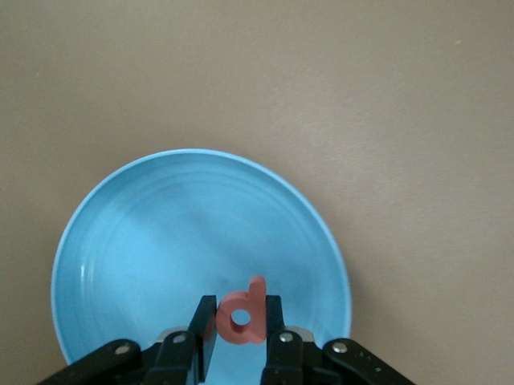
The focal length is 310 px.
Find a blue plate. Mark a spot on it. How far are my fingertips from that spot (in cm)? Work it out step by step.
Where the fingertips would meet: pixel (239, 313), depth: about 16.4 cm
Blue plate: pixel (179, 228), depth: about 22.0 cm
Forward = object depth - fingertip depth = 22.0 - 16.4 = 5.6 cm
Right of the fingertips: about -4.6 cm
Down from the fingertips: about -4.0 cm
Total distance = sqrt(forward^2 + right^2 + down^2) = sqrt(5.6^2 + (-4.6)^2 + (-4.0)^2) = 8.3 cm
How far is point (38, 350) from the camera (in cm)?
24.4
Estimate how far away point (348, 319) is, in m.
0.19
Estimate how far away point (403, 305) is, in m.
0.21
